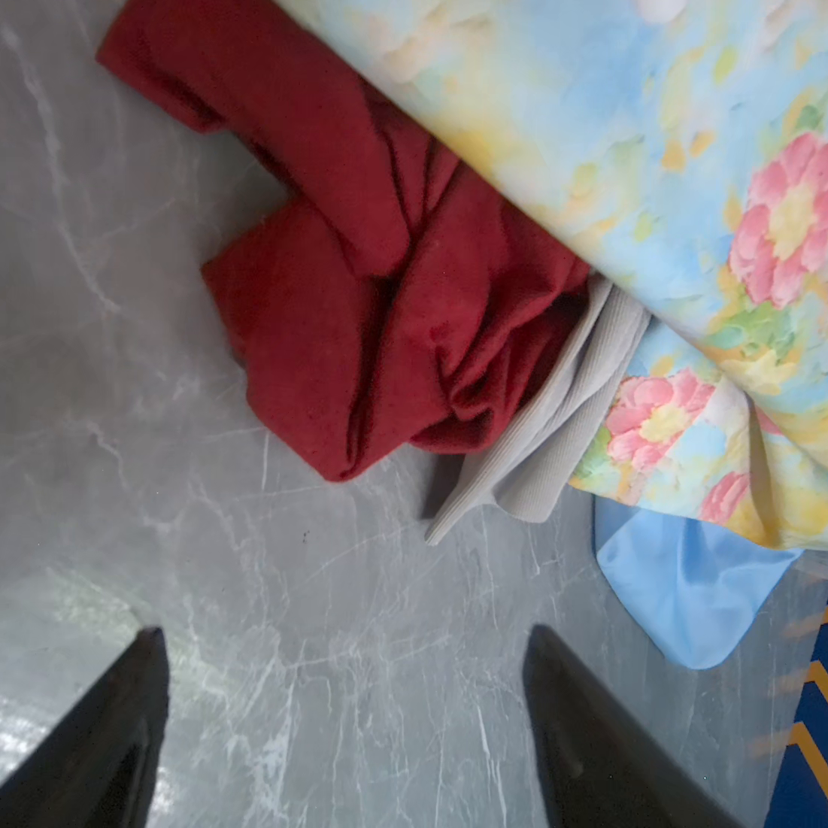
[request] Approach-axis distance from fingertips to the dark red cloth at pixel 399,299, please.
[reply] Roughly 74mm ahead of the tips.
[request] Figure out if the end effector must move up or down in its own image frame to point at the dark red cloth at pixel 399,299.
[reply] Up, toward the dark red cloth at pixel 399,299.
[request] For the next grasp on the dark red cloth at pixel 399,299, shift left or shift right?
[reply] Right, as far as I can tell.
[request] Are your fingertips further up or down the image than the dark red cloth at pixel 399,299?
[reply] In the image, the fingertips appear further down.
